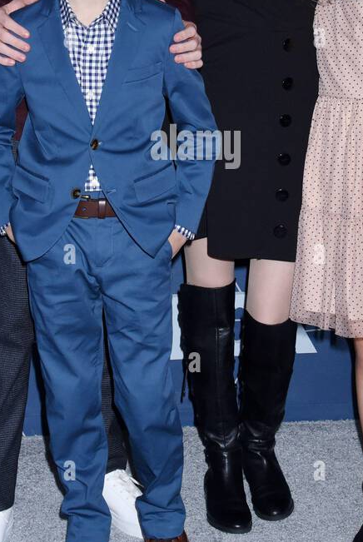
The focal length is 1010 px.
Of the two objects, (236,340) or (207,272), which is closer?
(207,272)

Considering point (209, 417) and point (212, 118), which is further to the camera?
point (209, 417)

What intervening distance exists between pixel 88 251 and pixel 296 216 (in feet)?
1.85

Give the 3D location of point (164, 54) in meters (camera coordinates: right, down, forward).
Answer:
(-0.03, -0.42, 1.95)

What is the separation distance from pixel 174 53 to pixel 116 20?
0.13m

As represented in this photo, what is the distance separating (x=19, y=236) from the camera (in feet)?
6.45

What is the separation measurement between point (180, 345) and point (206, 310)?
0.36m

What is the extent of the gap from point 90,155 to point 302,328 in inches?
47.9

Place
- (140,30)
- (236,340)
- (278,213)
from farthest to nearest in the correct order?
(236,340)
(278,213)
(140,30)

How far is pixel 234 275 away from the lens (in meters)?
2.66

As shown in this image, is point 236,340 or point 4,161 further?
point 236,340

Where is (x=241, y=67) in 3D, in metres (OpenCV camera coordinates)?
(0.13, -0.45, 2.21)

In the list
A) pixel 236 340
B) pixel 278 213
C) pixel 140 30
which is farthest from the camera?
pixel 236 340

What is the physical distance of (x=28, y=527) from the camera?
2423 millimetres

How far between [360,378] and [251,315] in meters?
0.31

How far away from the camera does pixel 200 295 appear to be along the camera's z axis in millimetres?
2402

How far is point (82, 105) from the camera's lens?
6.25 ft

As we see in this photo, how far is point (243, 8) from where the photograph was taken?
85.9 inches

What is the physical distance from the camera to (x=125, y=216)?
193cm

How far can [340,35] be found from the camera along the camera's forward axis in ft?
6.95

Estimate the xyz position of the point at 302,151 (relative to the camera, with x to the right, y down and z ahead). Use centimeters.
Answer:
(27, -27, 225)

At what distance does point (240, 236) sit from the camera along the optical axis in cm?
231

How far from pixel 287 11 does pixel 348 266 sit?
1.87 feet
